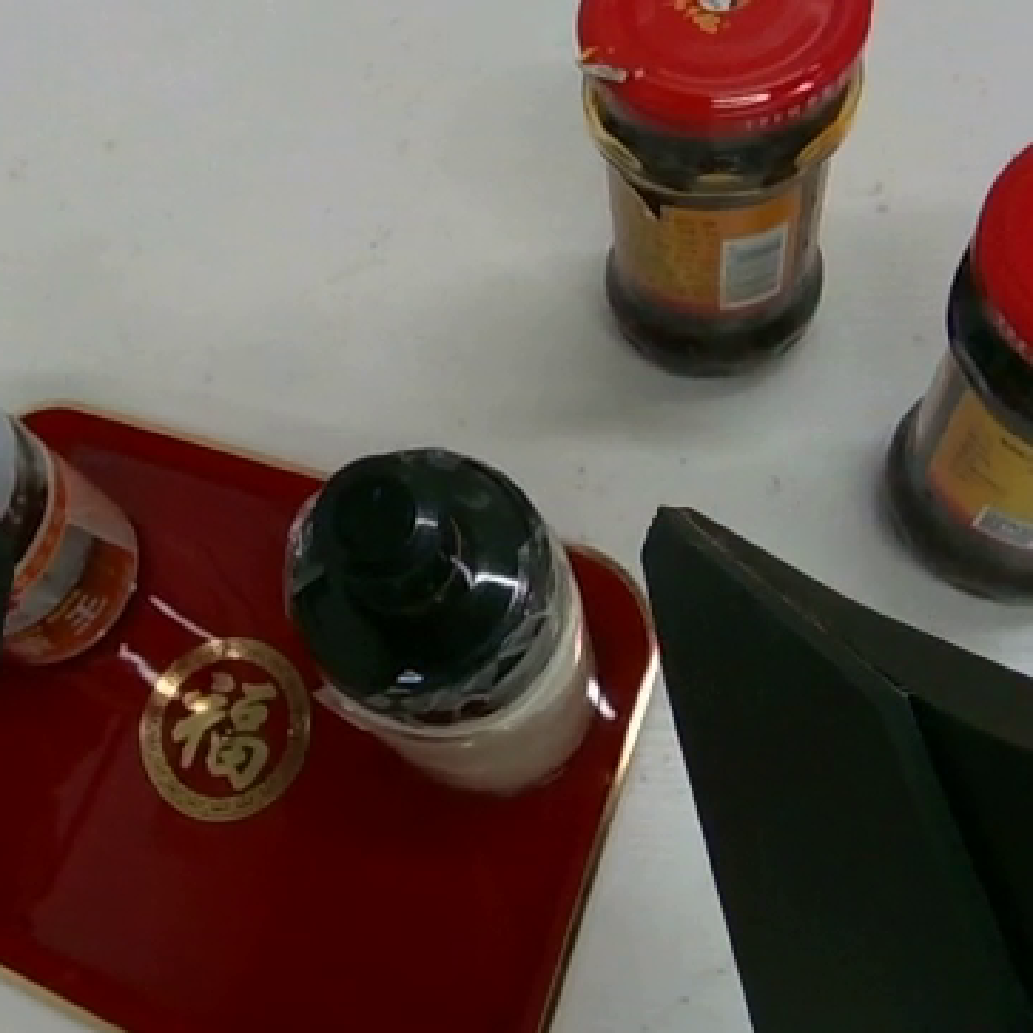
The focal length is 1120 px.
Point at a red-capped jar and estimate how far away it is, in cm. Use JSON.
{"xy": [727, 18], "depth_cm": 25.3}
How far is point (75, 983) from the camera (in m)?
0.323
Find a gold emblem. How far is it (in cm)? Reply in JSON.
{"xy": [226, 721], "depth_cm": 34.7}
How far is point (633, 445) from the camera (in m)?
0.356
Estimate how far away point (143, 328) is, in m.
0.425
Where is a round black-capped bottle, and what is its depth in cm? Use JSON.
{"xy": [428, 579], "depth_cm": 21.4}
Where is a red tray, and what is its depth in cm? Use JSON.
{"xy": [314, 906], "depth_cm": 31.6}
